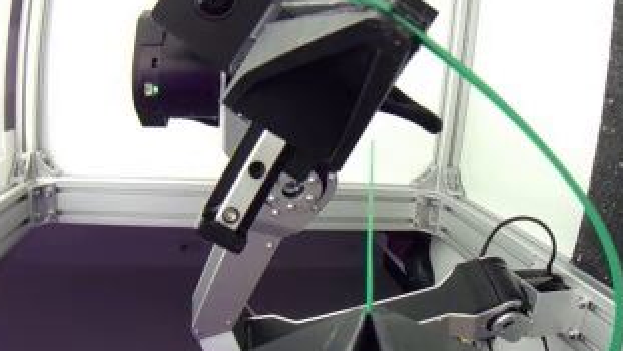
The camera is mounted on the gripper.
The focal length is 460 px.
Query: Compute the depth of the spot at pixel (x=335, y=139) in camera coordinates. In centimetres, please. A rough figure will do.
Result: 16 centimetres
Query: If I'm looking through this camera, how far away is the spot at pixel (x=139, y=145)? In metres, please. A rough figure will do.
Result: 0.74 metres
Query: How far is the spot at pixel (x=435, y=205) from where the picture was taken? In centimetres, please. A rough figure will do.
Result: 79 centimetres
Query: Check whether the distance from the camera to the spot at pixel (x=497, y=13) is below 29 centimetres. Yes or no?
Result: no
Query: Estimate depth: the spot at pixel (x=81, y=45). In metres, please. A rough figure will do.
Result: 0.68 metres
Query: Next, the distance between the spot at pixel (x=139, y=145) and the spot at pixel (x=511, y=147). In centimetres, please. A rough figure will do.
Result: 61 centimetres
